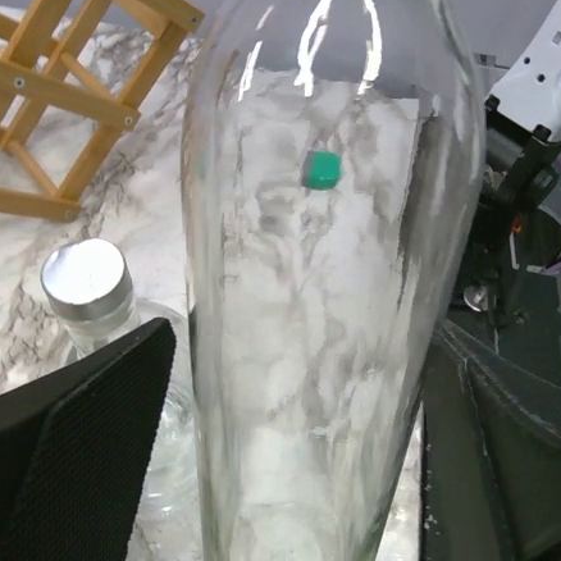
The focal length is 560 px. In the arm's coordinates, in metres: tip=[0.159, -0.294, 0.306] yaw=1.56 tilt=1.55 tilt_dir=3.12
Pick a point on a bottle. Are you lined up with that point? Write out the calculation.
Bottle: at (97, 308)
Where the gripper would land, going straight down: (276, 557)
Error right in the picture ≈ -0.075 m
Error up in the picture ≈ 0.045 m
Picture right, in the arm's axes = (cos(yaw), sin(yaw)) = (cos(1.56), sin(1.56)) = (0.011, 1.000)
Picture up, in the arm's axes = (-sin(yaw), cos(yaw)) = (-1.000, 0.011)
Move = error right × picture right + error up × picture up = -0.075 × (0.011, 1.000) + 0.045 × (-1.000, 0.011) = (-0.046, -0.075) m
Goal = tip + move = (0.159, -0.294) + (-0.046, -0.075) = (0.113, -0.369) m
Distance to move = √((-0.046)² + (-0.075)²) = 0.088 m
Lined up (within 0.02 m)? 0.088 ≥ 0.02, so no
